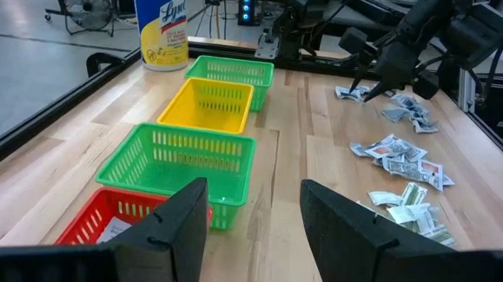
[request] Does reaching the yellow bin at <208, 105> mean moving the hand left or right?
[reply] Left.
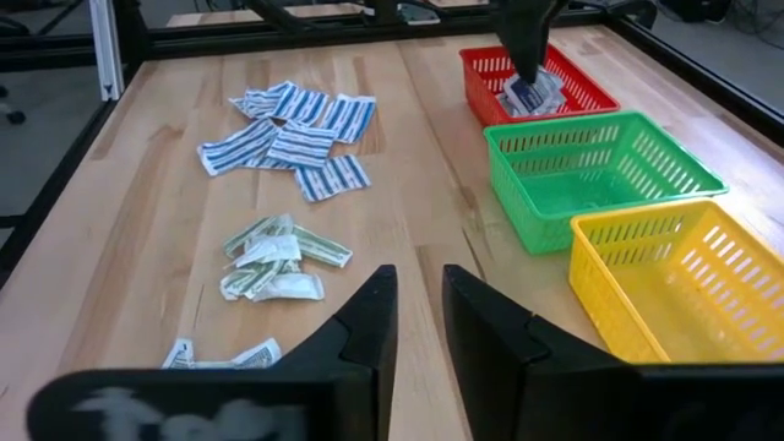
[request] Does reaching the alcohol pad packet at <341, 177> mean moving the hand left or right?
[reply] Left.
